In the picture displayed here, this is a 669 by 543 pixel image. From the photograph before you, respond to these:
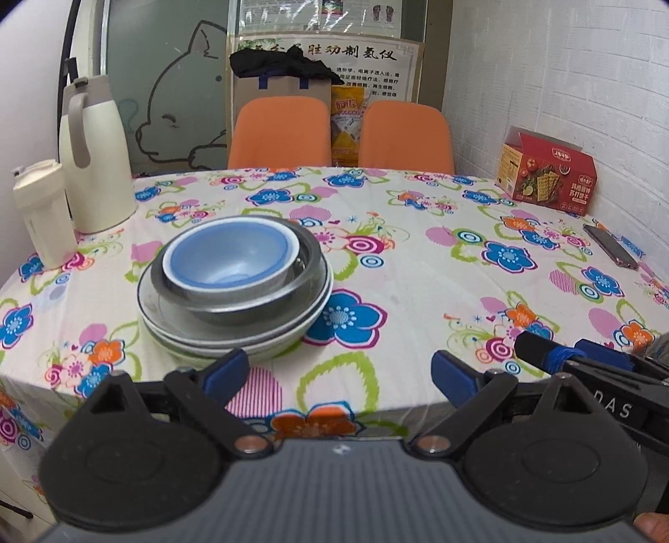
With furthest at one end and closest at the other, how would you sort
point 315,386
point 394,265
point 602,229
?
point 602,229
point 394,265
point 315,386

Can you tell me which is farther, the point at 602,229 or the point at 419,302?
the point at 602,229

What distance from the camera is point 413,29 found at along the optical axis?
1169 mm

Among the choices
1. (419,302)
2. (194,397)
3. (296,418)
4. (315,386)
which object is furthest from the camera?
(419,302)

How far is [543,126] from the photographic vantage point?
73.8cm

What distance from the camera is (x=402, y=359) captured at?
0.250m

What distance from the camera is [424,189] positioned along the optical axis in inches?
24.14

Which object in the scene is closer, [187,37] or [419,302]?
[419,302]

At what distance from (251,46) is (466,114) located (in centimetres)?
108.6

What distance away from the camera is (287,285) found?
0.719 ft

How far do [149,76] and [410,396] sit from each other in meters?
1.870

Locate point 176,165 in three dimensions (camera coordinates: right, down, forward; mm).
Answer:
(-958, -638, 1496)

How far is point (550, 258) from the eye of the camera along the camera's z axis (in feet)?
1.350

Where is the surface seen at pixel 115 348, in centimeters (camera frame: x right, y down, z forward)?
(-21.3, 6.5, 22.5)

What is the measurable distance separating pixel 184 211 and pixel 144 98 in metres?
1.429

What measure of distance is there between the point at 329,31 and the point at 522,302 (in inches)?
59.97

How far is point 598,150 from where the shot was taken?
0.545m

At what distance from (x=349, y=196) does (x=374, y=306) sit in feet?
0.963

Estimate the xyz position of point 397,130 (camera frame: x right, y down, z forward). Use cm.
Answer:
(19.4, -54.9, 106.5)

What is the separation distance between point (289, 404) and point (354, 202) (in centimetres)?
38.1

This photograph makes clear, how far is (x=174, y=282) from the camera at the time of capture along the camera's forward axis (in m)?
0.209

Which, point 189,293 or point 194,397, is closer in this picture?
point 194,397

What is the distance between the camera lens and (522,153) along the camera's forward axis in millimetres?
564
